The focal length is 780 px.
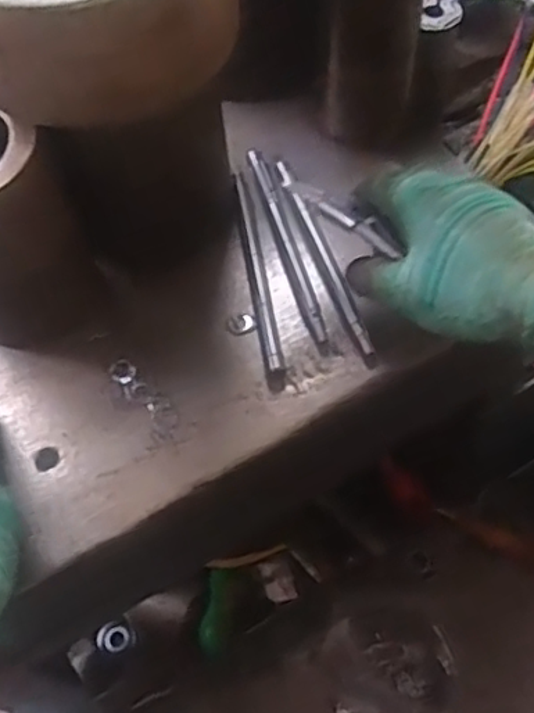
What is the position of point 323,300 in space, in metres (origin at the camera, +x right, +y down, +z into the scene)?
(0.037, -0.037, 0.507)

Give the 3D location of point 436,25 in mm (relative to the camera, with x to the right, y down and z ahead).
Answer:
(115, -224, 524)

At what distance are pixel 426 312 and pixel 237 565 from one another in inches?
19.15

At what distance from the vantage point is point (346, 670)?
72.8 cm

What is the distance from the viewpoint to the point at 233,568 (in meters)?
0.82

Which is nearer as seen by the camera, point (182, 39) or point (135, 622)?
point (182, 39)

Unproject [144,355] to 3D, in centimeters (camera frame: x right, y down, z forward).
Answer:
(-7.8, 0.0, 50.4)

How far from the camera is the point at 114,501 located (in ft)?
1.45

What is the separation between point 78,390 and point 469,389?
0.54 m

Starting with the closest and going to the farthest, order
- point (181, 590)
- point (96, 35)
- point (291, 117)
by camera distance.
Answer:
1. point (96, 35)
2. point (291, 117)
3. point (181, 590)

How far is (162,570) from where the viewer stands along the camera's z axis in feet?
2.67

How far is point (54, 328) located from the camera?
19.04 inches

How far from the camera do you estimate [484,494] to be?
35.39 inches

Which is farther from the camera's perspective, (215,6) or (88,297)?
(88,297)

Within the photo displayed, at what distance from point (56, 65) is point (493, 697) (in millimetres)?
697

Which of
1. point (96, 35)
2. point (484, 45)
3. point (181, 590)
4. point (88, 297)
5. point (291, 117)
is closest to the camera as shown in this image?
point (96, 35)

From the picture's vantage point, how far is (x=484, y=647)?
0.78 m

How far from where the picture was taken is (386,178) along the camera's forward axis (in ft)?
1.47

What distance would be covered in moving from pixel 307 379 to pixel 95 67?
21.6 cm

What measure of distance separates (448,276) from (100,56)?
0.20m

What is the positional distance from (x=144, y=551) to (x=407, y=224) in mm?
517

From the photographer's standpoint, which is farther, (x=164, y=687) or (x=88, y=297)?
(x=164, y=687)

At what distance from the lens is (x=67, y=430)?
1.535ft
